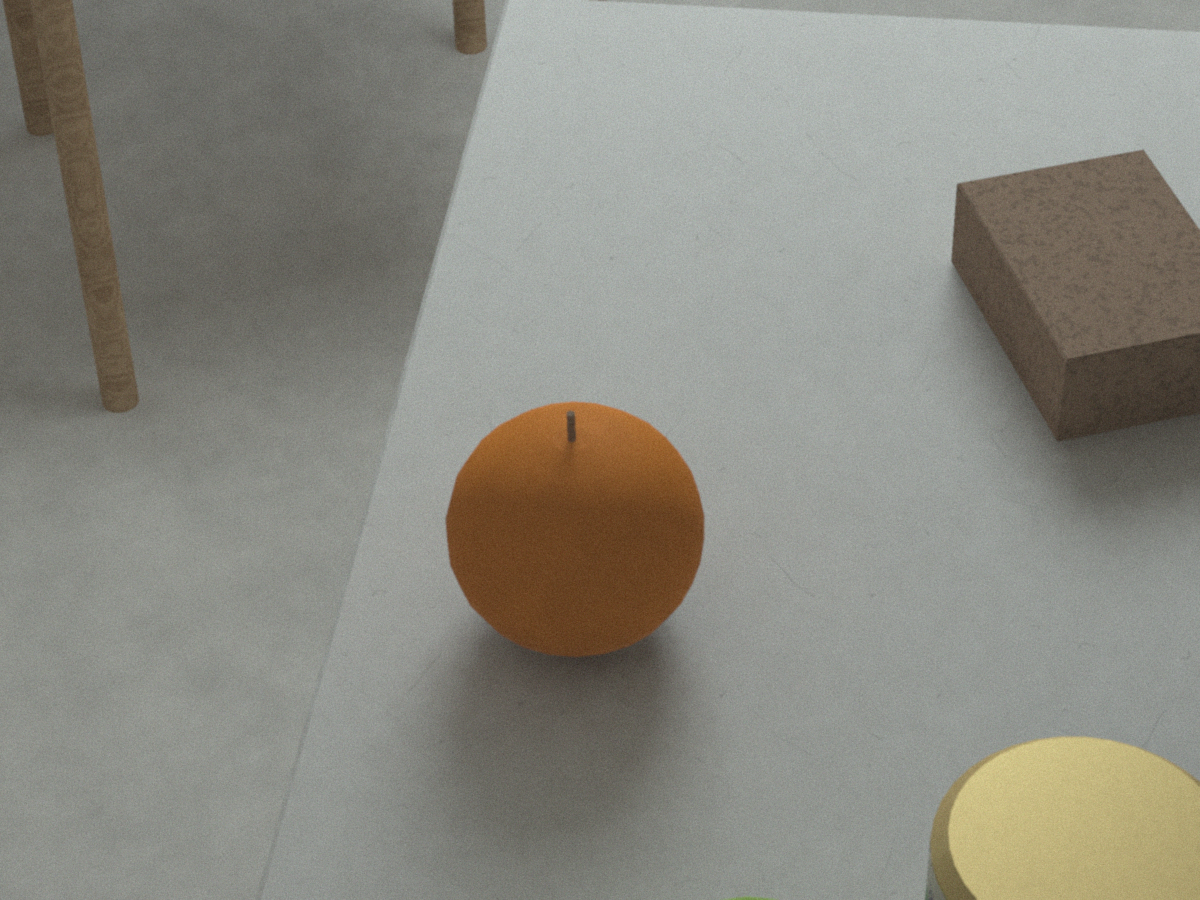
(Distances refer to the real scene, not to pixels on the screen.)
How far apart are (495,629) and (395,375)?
1.369 metres

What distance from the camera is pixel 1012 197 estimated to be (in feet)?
3.283

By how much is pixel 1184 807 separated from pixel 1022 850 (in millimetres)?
42

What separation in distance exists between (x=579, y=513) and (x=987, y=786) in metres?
0.184

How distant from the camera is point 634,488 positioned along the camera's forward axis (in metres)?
0.849

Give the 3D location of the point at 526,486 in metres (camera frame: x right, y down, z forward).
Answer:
(-0.021, 0.011, 0.848)

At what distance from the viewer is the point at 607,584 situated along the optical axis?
0.846 metres

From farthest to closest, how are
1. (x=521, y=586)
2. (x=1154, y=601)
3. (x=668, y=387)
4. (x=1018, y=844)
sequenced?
(x=668, y=387)
(x=1154, y=601)
(x=521, y=586)
(x=1018, y=844)

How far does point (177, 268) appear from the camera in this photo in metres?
2.339

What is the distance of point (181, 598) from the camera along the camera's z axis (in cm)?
205.5

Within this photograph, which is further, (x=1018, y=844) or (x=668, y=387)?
(x=668, y=387)

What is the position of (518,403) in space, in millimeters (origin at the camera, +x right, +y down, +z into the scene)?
(-27, -16, 980)

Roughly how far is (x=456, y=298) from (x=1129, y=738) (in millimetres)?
298

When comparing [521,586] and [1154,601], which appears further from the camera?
[1154,601]

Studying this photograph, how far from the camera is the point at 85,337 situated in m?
2.276

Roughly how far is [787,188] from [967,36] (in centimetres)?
12.3

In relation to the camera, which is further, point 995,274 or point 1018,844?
point 995,274

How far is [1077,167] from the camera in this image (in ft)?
3.323

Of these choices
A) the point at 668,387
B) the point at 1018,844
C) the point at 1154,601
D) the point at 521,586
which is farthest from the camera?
the point at 668,387

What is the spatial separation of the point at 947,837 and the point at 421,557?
0.279 meters

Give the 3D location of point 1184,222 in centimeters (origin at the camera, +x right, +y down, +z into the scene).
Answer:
(19.8, -7.7, 98.8)

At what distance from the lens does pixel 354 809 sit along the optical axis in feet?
2.776

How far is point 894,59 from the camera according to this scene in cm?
112.8
